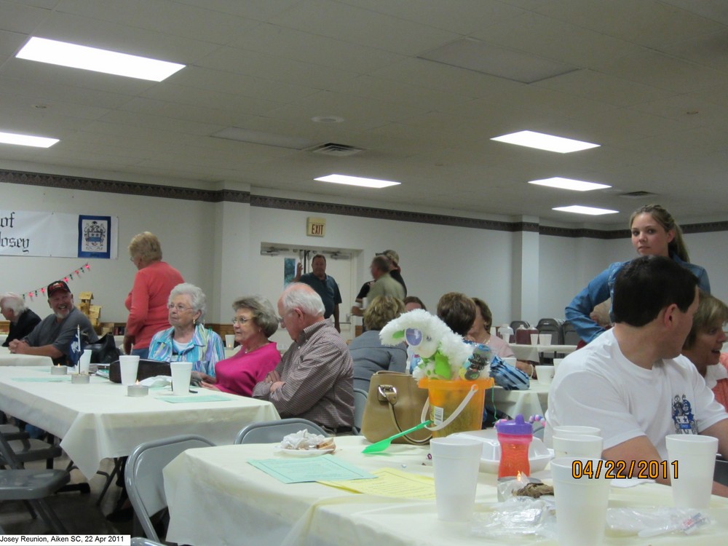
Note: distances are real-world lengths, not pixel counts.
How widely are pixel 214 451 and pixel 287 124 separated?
5.76 meters

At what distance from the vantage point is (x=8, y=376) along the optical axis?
4.11 m

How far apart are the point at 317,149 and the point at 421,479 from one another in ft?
23.3

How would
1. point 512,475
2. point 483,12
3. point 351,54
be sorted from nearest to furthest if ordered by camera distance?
point 512,475, point 483,12, point 351,54

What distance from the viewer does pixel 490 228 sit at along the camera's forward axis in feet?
47.0

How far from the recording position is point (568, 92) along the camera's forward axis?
19.9 feet

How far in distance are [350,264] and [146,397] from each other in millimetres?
9523

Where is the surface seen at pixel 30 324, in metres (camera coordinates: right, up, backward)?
(-3.10, -0.48, -6.98)

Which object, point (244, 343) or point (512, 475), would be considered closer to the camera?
point (512, 475)

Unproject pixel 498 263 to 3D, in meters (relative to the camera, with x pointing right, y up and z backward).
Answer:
(2.58, 0.17, -14.44)

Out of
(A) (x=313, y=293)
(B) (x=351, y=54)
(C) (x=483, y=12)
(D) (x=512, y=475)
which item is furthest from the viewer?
(B) (x=351, y=54)

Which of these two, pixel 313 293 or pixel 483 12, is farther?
pixel 483 12

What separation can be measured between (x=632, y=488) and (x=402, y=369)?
283 cm

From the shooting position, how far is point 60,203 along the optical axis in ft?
32.6

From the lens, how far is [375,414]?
214cm

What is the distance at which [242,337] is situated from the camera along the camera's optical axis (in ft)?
13.4

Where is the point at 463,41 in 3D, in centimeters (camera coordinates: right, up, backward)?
(66, 154, -497)

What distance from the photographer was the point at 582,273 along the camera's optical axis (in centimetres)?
1569

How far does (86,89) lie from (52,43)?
3.65 feet

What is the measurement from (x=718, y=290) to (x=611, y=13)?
35.9 feet

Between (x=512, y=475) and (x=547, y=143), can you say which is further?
(x=547, y=143)

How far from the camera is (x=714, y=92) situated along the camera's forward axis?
607 centimetres

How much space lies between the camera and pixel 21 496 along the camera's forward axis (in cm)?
285
